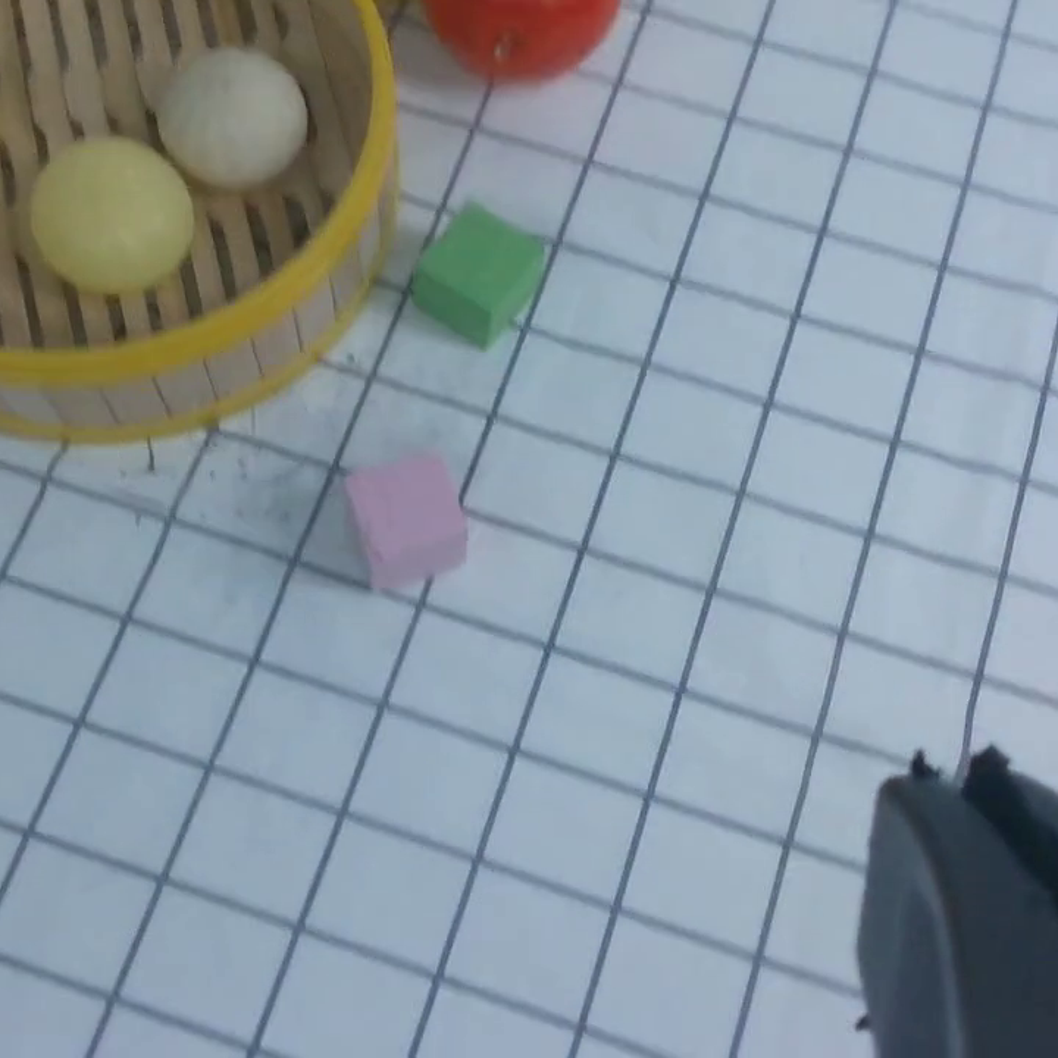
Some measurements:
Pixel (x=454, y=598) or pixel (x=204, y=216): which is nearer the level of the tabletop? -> pixel (x=454, y=598)
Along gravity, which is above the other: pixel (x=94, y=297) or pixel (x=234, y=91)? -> pixel (x=234, y=91)
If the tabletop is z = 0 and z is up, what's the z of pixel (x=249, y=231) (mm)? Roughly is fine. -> 25
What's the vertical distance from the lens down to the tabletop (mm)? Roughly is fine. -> 451
